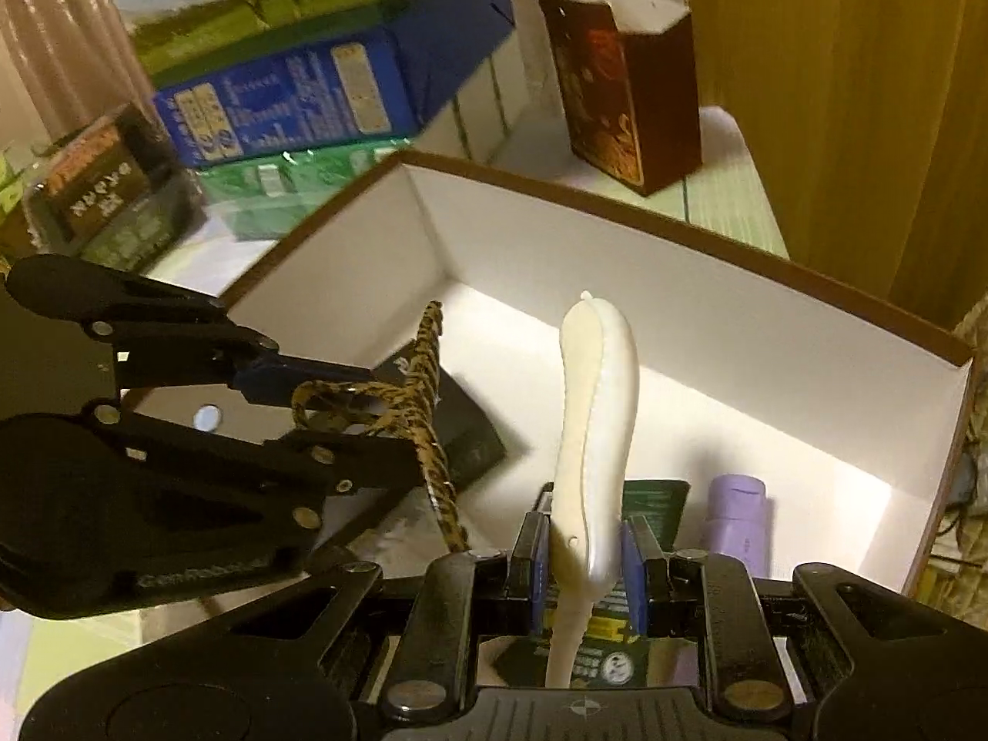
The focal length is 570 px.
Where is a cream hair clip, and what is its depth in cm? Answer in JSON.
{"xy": [596, 414], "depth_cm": 15.5}
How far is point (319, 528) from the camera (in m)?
0.125
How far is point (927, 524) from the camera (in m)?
0.160
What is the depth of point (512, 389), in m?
0.345
